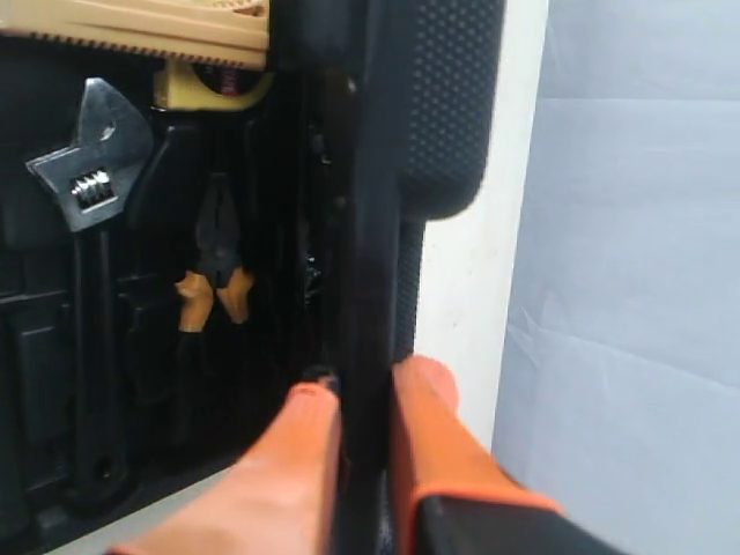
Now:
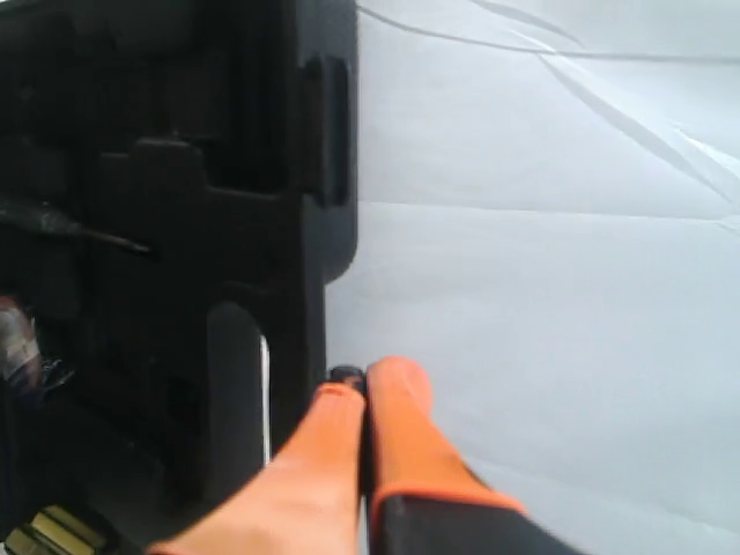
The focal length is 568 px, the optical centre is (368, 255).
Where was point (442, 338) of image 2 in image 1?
[653, 257]
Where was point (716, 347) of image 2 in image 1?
out of view
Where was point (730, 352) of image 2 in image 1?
out of view
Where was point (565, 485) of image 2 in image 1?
out of view
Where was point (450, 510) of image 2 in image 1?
on the gripper
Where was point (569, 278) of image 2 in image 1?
out of view
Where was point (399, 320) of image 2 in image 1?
[603, 238]
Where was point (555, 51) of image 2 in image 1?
out of view
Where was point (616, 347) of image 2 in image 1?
out of view
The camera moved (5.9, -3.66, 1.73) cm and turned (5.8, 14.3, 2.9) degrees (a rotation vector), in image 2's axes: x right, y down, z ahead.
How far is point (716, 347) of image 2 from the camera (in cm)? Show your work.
Same point in image 1: out of view, so can't triangulate
Depth by eye ≈ 49.6 cm
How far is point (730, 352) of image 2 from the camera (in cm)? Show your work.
Same point in image 1: out of view, so can't triangulate
Depth by eye ≈ 49.1 cm
